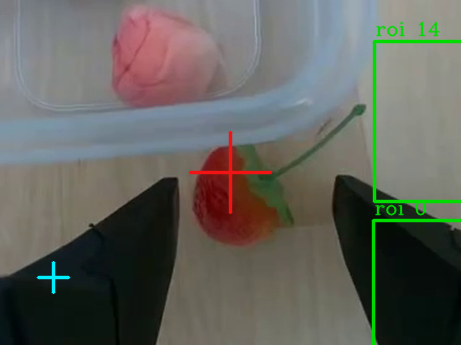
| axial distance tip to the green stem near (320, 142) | 0.013 metres |
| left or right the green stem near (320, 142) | right |
